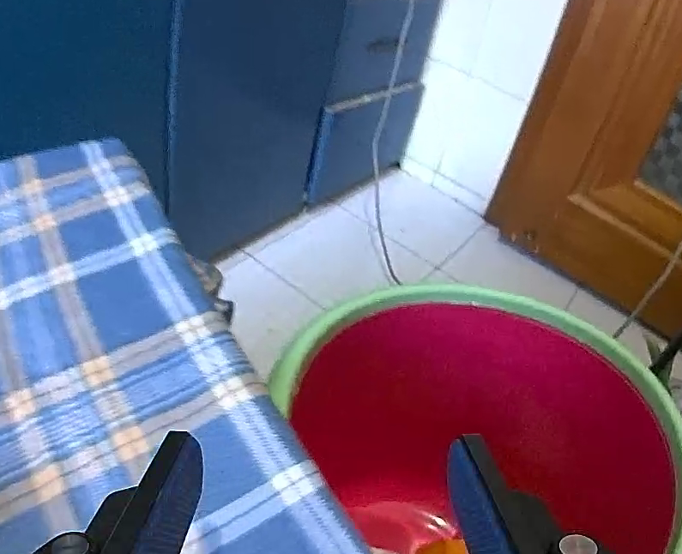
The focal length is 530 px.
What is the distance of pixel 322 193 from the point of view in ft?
4.065

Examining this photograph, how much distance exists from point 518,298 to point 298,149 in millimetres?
801

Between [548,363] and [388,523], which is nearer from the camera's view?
[548,363]

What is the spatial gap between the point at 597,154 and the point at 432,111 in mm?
461

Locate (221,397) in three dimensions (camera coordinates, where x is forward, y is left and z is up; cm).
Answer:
(21.5, 5.0, -5.0)

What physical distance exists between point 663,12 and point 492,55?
449 millimetres

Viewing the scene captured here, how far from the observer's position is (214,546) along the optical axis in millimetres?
168

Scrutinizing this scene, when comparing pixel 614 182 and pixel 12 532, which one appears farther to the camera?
pixel 614 182

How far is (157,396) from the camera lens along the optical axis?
209 mm

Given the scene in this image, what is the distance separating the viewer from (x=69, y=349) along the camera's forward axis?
0.216 metres

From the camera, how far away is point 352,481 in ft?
1.414

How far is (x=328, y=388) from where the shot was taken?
0.316 metres

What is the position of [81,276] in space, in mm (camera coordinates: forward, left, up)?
(249, 132, 1)

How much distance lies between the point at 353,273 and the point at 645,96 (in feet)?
2.460

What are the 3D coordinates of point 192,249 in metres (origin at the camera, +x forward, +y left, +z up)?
(0.974, 0.280, 0.054)

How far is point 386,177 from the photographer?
56.59 inches

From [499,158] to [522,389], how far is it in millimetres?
1061

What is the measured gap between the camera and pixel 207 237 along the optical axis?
0.992 m

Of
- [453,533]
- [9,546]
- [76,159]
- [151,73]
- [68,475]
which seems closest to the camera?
[9,546]

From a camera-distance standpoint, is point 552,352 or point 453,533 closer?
point 552,352

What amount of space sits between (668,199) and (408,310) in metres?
0.996

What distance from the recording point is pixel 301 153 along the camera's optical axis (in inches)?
42.68

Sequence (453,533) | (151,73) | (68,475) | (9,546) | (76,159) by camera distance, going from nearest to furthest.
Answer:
(9,546) → (68,475) → (76,159) → (453,533) → (151,73)
